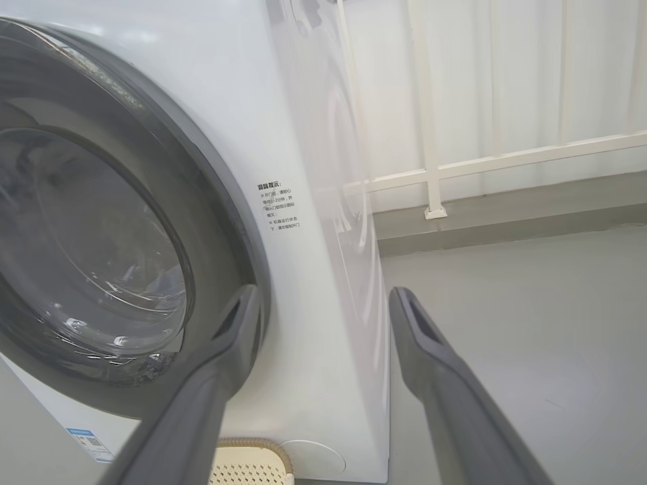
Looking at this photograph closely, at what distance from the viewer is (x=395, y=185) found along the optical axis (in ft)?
3.521

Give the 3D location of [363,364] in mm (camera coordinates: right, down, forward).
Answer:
(49, 153, 412)

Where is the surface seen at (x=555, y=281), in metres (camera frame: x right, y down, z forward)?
(0.569, 0.098, 0.817)

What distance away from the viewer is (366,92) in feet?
3.332

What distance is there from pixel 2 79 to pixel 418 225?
101.0 cm

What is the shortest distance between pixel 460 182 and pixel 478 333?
596 millimetres

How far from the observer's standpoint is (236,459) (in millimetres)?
463

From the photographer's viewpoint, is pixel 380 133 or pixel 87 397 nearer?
pixel 87 397

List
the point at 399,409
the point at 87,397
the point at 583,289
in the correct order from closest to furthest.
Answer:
the point at 87,397, the point at 399,409, the point at 583,289

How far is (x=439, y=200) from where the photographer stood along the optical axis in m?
1.080

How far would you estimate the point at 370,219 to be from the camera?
643 millimetres

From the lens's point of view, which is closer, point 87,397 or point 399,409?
point 87,397

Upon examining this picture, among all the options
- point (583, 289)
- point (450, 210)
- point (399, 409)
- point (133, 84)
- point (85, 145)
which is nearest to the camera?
point (133, 84)

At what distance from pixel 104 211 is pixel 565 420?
0.736m

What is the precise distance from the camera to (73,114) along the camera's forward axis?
267 millimetres

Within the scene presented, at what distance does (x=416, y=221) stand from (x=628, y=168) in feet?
2.298

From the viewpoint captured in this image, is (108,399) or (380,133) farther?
(380,133)

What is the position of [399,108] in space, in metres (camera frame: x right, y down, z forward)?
(0.233, -0.414, 1.019)

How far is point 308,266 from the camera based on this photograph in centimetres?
31.8

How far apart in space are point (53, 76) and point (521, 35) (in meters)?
1.076

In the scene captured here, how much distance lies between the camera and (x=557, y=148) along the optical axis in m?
0.972

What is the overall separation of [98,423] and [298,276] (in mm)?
495

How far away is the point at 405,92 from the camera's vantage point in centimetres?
99.9
